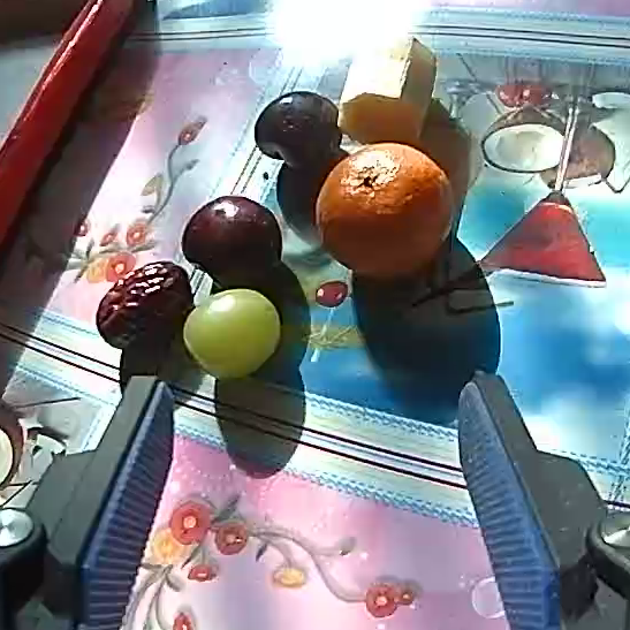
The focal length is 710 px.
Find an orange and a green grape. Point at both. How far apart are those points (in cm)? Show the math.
Orange: pixel (387, 199), depth ≈ 17.6 cm
Green grape: pixel (234, 334), depth ≈ 18.3 cm
Gap in the image plane ≈ 5.2 cm
Depth gap = 18.3 − 17.6 = 0.7 cm
Straight-line distance = √(gap in the image plane² + depth gap²) = √(5.2² + 0.7²) = 5.2 cm
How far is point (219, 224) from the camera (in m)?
0.199
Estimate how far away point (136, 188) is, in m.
0.255
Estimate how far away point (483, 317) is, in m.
0.182
